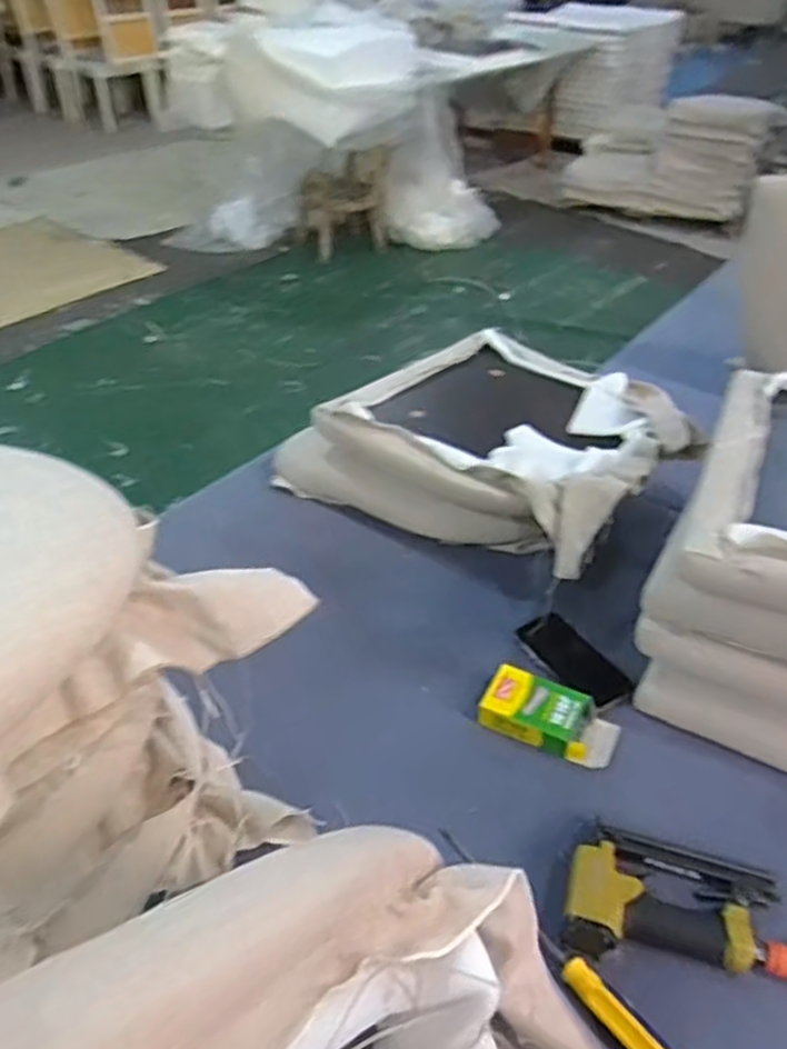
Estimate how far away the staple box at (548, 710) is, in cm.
93.8
